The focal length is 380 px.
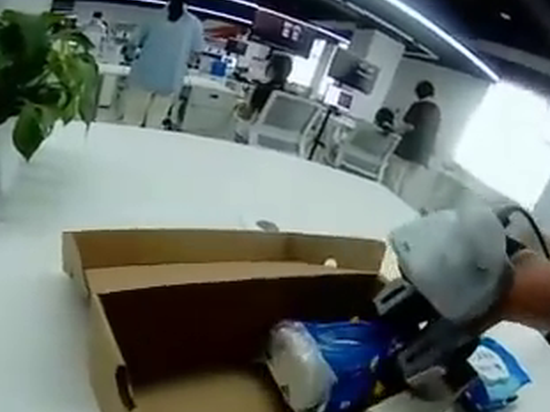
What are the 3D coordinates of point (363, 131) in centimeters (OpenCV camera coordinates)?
(77.1, -68.8, 321.5)

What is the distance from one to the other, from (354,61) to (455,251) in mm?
3699

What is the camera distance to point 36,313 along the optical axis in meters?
0.281

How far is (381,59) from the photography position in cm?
548.4

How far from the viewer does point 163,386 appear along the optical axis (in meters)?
0.257

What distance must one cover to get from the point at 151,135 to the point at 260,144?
1888mm

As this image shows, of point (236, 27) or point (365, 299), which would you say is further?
point (236, 27)

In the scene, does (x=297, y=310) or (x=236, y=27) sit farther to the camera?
(x=236, y=27)

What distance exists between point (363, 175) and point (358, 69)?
3.709 feet

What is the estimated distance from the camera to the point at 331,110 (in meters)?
3.686

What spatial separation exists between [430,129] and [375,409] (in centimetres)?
346.4

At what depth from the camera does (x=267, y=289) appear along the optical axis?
0.298m

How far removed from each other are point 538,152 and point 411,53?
2.786 metres

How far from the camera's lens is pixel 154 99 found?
2.661 m

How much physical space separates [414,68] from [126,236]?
627.1 centimetres

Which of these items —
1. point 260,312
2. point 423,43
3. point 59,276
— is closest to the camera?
point 260,312

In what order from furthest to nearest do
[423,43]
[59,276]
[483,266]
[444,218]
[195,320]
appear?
1. [423,43]
2. [59,276]
3. [195,320]
4. [444,218]
5. [483,266]

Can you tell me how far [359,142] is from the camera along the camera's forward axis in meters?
3.281

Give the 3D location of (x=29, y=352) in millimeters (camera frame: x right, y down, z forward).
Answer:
(-203, 107, 240)

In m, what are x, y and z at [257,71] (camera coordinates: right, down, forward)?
(-0.131, -1.242, 3.248)

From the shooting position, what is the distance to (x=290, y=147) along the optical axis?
2931 mm

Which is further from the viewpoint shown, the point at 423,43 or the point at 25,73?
the point at 423,43

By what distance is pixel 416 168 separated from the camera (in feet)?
11.496
